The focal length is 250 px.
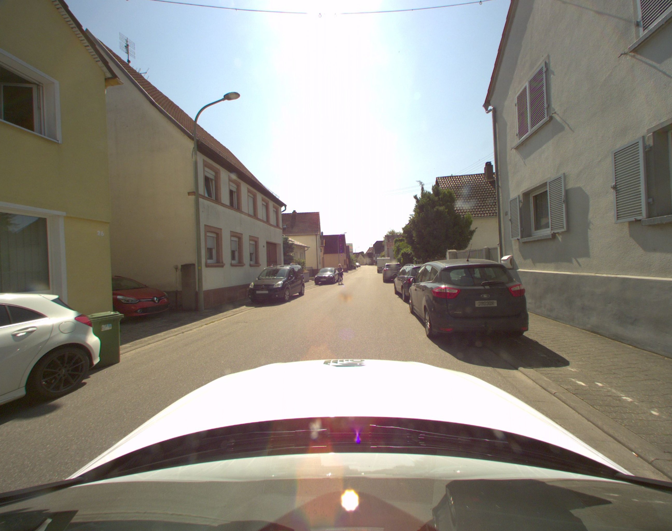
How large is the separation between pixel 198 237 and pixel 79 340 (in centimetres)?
666

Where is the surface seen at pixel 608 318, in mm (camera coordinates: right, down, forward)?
(4637, 928, 4354)

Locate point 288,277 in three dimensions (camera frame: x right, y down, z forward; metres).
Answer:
(-2.62, 0.67, 12.55)

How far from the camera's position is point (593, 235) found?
4663 mm

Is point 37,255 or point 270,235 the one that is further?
point 270,235

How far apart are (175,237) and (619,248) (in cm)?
1268

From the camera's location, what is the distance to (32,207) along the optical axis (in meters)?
4.96

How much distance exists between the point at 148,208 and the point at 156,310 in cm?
455

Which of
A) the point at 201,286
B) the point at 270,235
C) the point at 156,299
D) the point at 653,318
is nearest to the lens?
the point at 653,318

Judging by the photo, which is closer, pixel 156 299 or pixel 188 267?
pixel 156 299

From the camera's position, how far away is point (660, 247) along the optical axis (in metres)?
3.55

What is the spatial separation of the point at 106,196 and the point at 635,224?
10.8 meters

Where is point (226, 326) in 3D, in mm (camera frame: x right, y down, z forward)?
(-3251, 1741, 7144)

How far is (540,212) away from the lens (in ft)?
21.9

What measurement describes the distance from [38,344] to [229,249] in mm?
9424

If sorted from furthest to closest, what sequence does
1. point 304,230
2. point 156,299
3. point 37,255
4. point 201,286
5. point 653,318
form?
point 304,230, point 201,286, point 156,299, point 37,255, point 653,318

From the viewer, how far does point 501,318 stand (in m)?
4.36

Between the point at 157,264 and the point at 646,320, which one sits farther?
the point at 157,264

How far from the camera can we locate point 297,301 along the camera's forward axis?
1177cm

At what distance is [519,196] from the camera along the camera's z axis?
6952mm

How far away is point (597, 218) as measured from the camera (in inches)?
179

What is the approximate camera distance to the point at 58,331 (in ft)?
11.0

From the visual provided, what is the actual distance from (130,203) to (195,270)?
3.96 m
